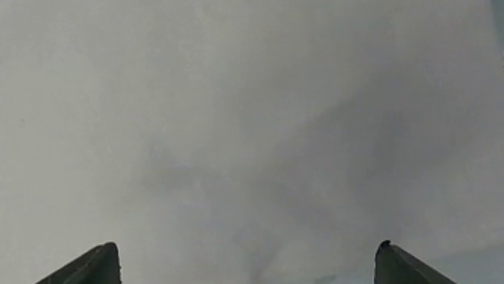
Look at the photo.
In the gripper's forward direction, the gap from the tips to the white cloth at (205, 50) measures 7.0 centimeters.
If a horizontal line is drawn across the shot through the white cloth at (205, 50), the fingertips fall below it.
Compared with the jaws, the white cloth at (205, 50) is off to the left.
